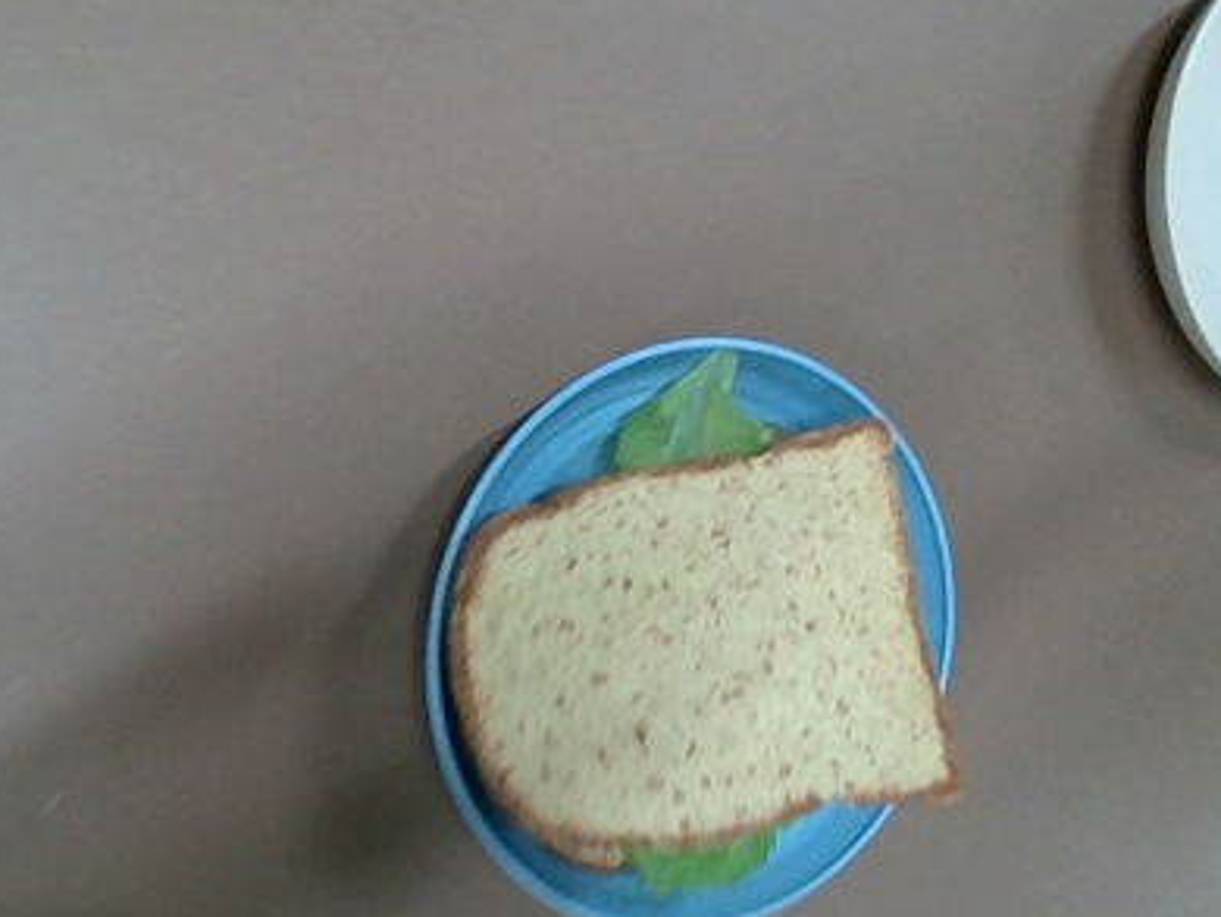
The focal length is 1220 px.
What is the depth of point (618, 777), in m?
0.35
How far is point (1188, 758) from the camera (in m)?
0.53
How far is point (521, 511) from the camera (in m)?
0.36
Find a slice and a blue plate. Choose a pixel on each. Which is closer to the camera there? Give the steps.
Slice: pixel (687, 649), depth ≈ 35.9 cm
Blue plate: pixel (561, 445), depth ≈ 39.5 cm
Comparison: 35.9 < 39.5
Closer to the camera: slice
